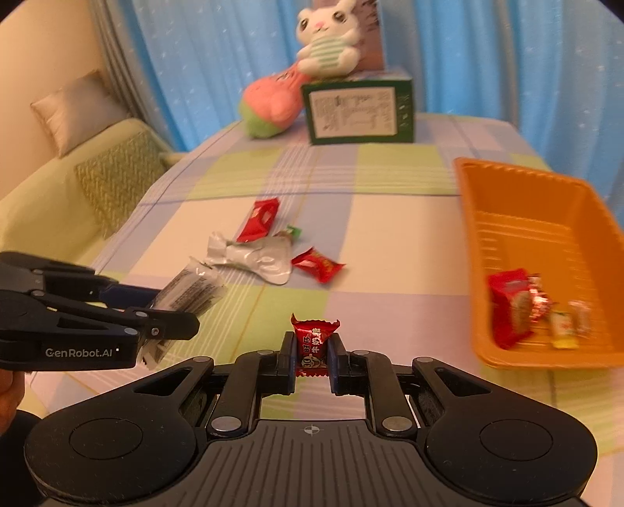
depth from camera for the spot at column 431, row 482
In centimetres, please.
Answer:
3.6 centimetres
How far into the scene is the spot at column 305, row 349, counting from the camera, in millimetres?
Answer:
140 millimetres
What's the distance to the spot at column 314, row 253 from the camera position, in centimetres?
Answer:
30.9 centimetres
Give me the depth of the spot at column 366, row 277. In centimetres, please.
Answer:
29.9 centimetres
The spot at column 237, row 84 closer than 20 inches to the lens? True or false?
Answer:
false
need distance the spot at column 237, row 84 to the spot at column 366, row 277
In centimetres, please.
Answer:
101.6 centimetres
